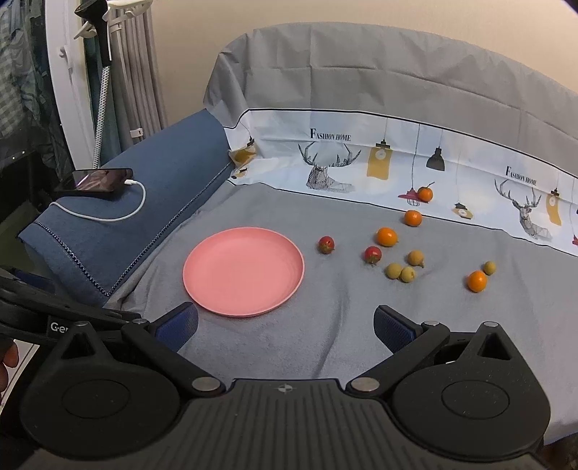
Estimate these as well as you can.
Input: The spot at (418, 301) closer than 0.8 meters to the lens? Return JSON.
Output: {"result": true}
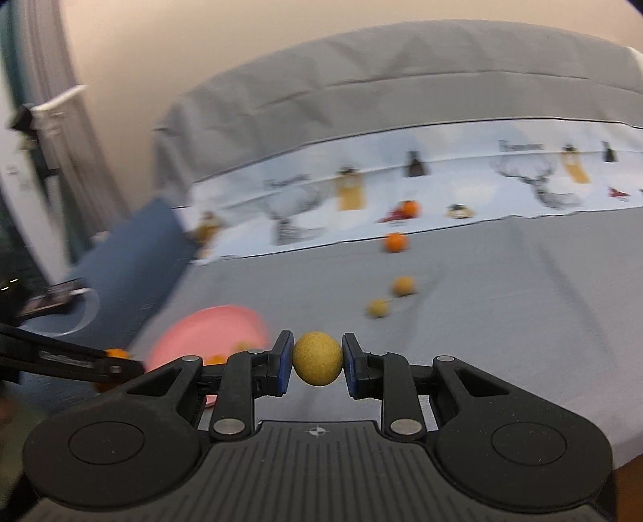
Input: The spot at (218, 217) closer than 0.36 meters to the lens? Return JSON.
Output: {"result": false}
